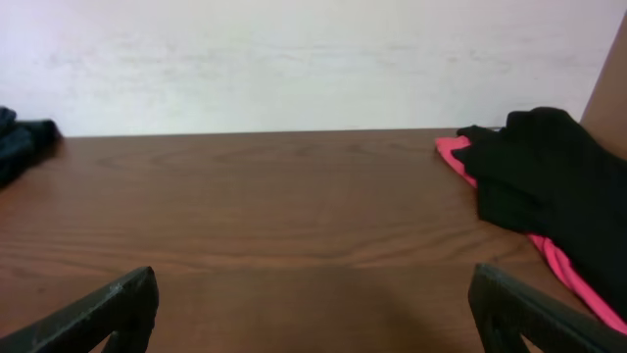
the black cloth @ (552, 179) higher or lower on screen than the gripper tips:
Higher
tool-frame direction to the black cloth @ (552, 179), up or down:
Down
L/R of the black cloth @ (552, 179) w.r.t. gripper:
Right
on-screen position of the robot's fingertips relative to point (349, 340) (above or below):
Above
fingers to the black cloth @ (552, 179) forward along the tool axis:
279 millimetres
